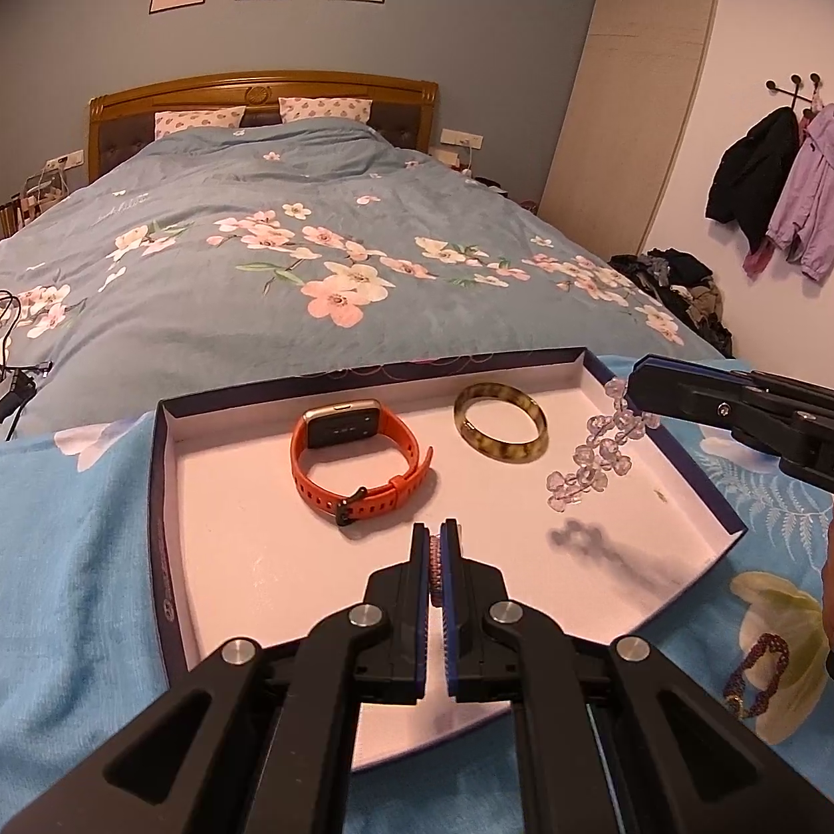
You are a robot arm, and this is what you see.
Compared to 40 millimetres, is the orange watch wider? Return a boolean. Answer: true
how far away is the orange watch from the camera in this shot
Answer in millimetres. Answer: 214
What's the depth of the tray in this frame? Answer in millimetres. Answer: 165
